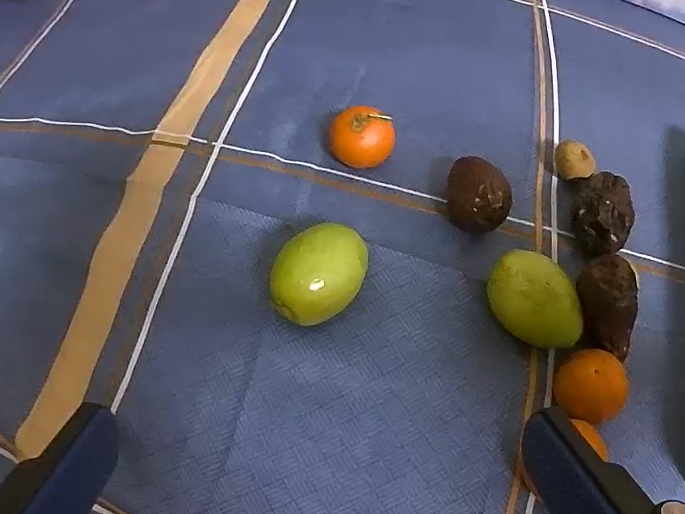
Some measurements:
With the gripper camera view in mind, would the small orange at <363, 134> be wider than 4.6 cm?
a. No
b. Yes
-> a. No
Quick check: is the green fruit at <318, 269> less than 6 cm wide?
a. Yes
b. No
-> a. Yes
Which direction, right or left, would a robot push the small orange at <363, 134> to get it to the dark wrinkled fruit at <477, 195>?
a. right
b. left
-> a. right
Taking the green fruit at <318, 269> as the reference point, is the dark wrinkled fruit at <477, 195> to the right or to the left in the picture?
a. right
b. left
-> a. right
